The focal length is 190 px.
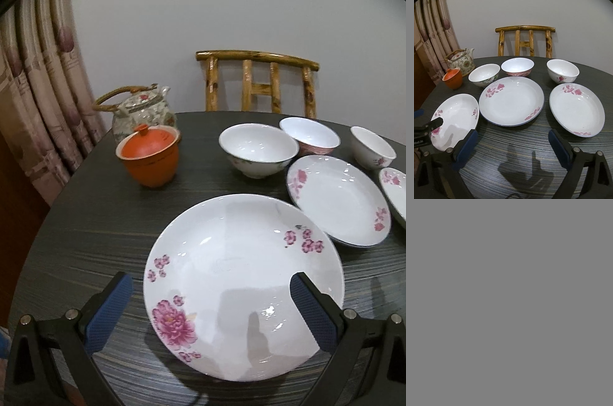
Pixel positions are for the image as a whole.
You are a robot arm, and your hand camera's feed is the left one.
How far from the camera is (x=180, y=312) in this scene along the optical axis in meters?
0.148

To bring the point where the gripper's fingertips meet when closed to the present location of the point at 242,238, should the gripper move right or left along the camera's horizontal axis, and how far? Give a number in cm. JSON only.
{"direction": "right", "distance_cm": 3.8}

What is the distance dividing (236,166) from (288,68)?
0.497 metres

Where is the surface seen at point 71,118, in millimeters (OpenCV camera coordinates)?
(-515, -337, 566)

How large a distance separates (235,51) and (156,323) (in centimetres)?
65.6

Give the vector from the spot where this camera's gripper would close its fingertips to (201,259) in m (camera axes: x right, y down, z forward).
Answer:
(-0.007, 0.018, 0.069)

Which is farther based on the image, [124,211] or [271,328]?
[124,211]

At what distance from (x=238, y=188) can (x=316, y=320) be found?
222 mm

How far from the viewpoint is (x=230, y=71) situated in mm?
519

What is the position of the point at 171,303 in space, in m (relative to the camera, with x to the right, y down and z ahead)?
(-0.028, 0.087, 0.151)

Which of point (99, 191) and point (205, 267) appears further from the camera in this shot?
point (99, 191)

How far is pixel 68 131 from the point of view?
1.880 feet

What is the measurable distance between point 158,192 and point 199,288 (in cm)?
15.9

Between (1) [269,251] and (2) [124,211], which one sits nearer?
(1) [269,251]

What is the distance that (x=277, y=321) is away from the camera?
147mm

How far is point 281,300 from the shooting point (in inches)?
6.32

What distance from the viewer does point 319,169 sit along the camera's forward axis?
0.256 m

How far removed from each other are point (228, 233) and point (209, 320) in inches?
3.72

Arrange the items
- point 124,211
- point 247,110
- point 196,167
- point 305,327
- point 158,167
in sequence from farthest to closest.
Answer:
point 247,110
point 196,167
point 124,211
point 158,167
point 305,327

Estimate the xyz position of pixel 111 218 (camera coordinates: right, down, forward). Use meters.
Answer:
(-0.136, 0.021, 0.261)

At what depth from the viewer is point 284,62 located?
43.4 cm

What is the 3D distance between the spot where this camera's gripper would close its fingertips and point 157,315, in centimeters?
6.3

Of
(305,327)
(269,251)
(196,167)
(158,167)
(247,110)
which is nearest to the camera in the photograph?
(305,327)

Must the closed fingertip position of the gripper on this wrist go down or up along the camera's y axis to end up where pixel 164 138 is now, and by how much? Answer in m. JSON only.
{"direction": "up", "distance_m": 0.125}

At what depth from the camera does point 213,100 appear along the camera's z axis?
510mm

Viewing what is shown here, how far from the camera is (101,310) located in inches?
2.53

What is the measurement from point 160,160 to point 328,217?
0.227 m
